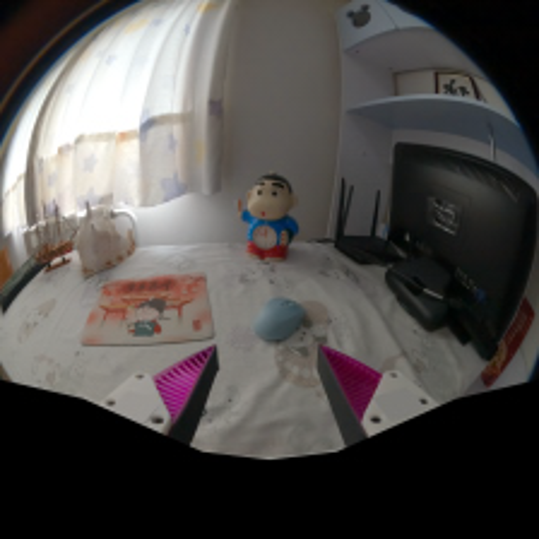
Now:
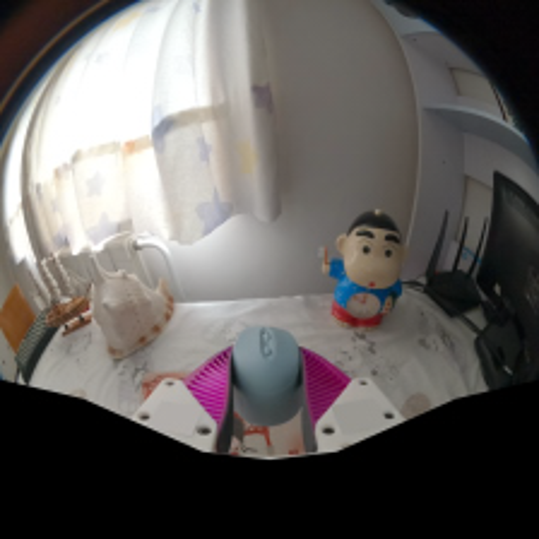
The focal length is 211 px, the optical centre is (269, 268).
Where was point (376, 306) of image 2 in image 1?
[274, 238]
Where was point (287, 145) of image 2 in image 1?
[231, 143]
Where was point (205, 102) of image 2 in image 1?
[178, 109]
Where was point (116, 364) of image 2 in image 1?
[86, 279]
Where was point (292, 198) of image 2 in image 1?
[231, 182]
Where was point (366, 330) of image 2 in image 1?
[272, 261]
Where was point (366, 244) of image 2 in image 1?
[260, 188]
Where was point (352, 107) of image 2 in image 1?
[283, 114]
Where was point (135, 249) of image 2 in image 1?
[112, 216]
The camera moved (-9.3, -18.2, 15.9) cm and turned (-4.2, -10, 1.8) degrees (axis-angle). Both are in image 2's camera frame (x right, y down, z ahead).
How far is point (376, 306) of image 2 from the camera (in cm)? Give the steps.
Same point in image 1: (274, 238)
Lens distortion: too large to triangulate
Estimated depth ≈ 34.0 cm
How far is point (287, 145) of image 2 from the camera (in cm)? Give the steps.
Same point in image 1: (231, 143)
Lens distortion: too large to triangulate
Estimated depth ≈ 51.1 cm
